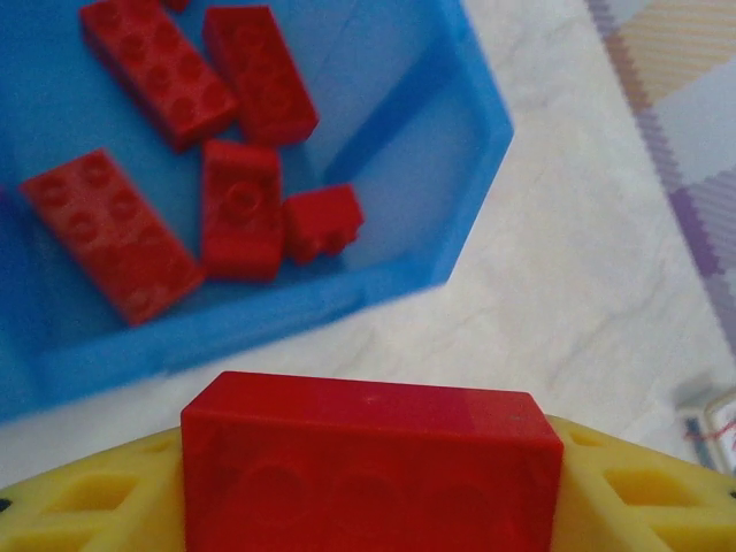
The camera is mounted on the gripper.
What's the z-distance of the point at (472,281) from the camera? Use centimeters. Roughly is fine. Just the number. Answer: 26
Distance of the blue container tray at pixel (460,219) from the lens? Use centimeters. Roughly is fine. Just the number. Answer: 15
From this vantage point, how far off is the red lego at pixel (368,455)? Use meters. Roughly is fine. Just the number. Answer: 0.07
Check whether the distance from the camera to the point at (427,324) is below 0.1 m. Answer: No
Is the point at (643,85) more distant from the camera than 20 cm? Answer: Yes
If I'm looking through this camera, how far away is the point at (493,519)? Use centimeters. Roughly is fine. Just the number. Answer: 7
